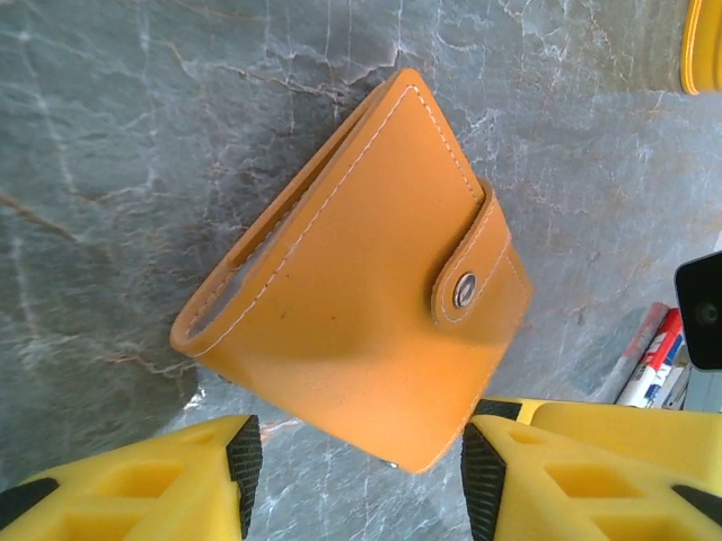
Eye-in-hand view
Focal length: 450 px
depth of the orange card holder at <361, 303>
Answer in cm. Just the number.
10.1

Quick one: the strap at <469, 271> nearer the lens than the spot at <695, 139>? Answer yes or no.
yes

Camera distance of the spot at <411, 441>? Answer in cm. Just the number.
13.7

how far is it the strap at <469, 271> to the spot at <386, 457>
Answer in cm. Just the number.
6.1

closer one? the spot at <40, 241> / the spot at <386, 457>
spot at <40, 241>

